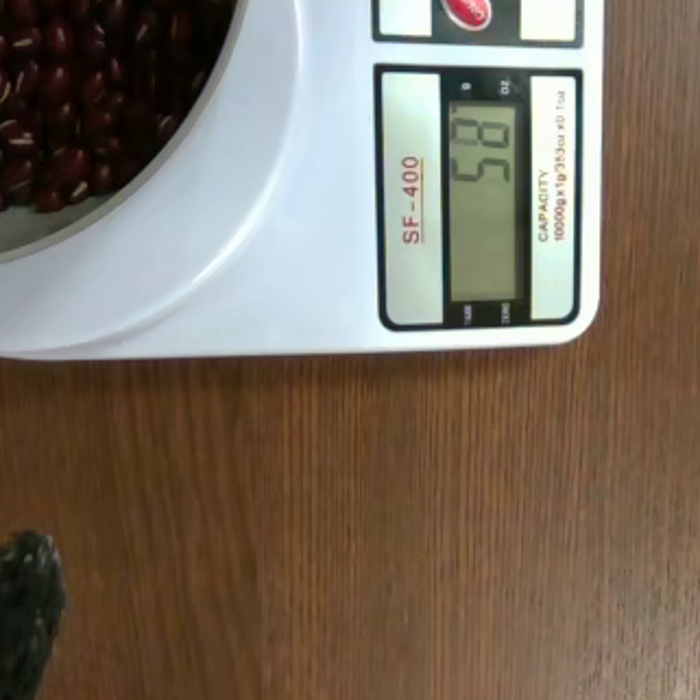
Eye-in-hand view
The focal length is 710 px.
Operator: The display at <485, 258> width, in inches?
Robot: 0.7 in.
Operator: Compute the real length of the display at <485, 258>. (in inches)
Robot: 2.0 in.
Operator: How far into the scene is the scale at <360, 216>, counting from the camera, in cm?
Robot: 18.4 cm.
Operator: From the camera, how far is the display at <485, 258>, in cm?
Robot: 19.1 cm.
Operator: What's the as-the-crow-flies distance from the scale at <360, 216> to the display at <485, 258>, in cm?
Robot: 3.5 cm.
